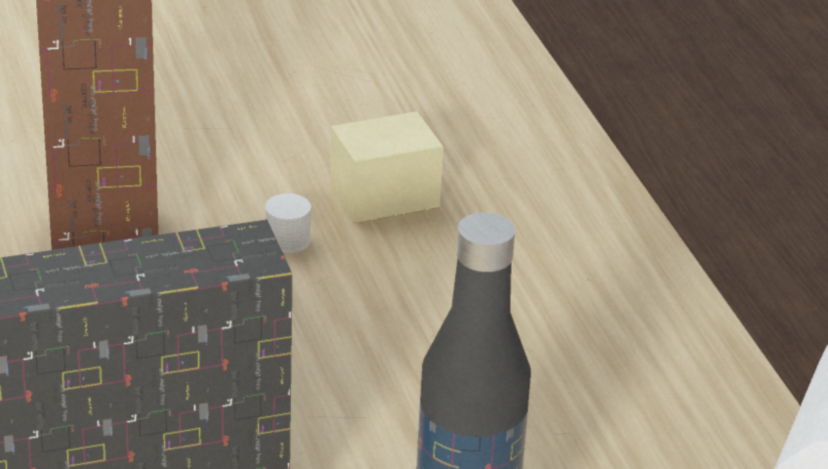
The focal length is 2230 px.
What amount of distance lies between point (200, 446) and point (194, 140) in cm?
45.4

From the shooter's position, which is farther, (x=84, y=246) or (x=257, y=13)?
(x=257, y=13)

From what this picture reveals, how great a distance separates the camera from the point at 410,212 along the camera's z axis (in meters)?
1.591

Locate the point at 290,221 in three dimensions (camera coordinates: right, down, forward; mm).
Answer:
(-85, -9, 1529)

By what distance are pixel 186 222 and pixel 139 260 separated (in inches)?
14.46

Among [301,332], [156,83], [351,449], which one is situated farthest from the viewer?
[156,83]

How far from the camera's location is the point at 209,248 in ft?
3.987

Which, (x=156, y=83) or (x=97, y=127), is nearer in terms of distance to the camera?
(x=97, y=127)

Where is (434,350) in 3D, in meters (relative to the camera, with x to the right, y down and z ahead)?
(0.011, 0.063, 1.208)

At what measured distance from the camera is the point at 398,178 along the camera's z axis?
1570 millimetres

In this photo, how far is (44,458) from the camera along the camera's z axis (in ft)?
3.998

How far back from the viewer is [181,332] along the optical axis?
119.9 centimetres

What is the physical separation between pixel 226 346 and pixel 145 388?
4.9cm

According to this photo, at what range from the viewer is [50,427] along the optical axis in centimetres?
120.8

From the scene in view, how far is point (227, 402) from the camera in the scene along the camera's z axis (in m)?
1.236

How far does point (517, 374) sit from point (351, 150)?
1.282ft

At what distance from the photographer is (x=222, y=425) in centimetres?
124.4
